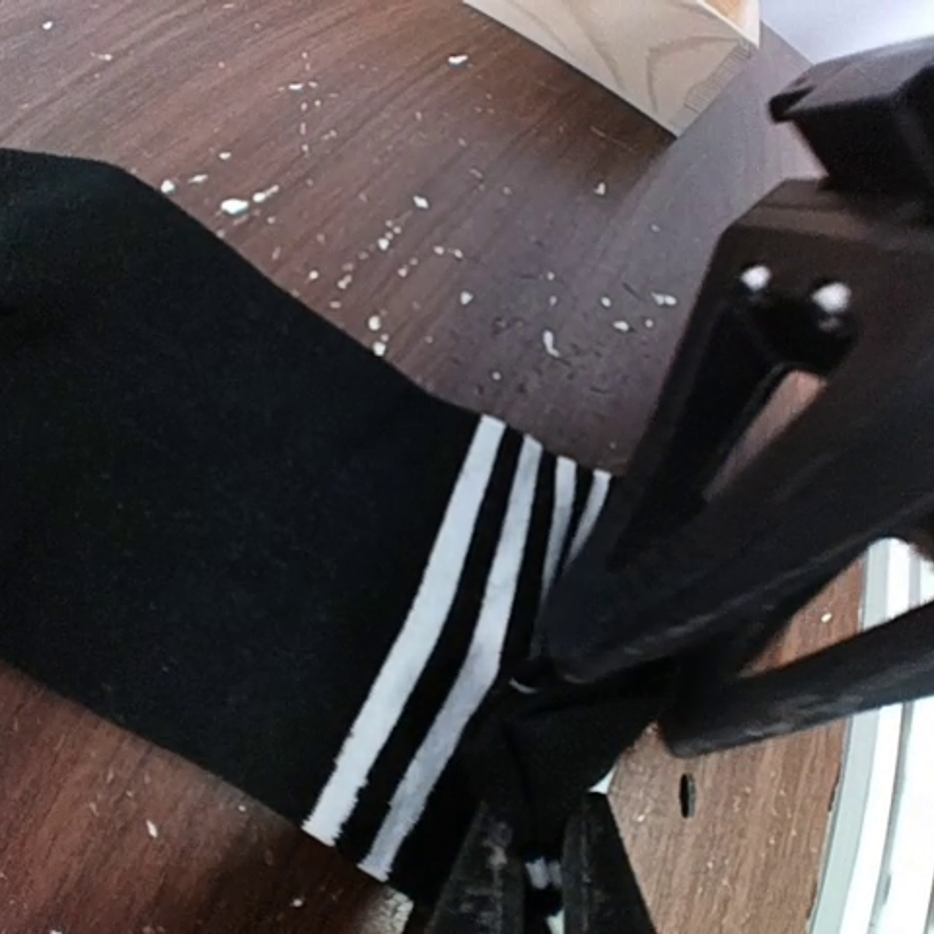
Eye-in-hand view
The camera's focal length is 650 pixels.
Does the extended centerline of the gripper come within 0.03 m of the short black sock located at (189,469)?
A: No
B: Yes
-> A: No
Compute the distance along the gripper's forward axis from the finger tips to the short black sock located at (189,469). [m]
-> 0.020 m
